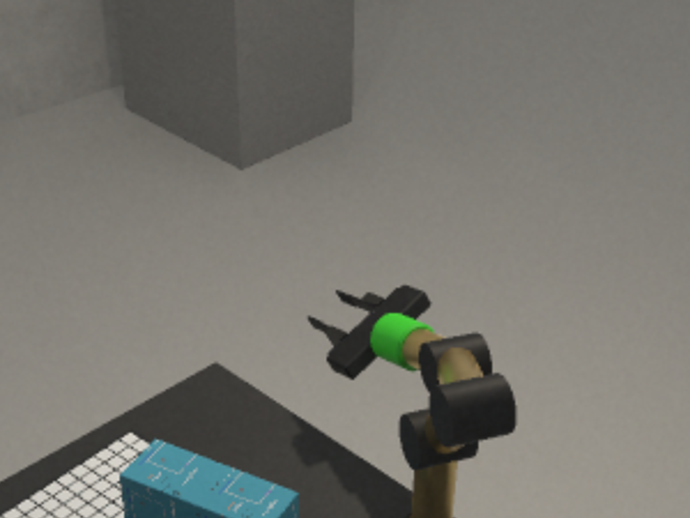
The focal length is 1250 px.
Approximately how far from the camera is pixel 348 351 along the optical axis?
1485 mm

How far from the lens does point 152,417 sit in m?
1.553

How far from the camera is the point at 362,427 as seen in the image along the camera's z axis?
9.319 ft

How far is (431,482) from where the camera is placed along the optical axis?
1.273 m
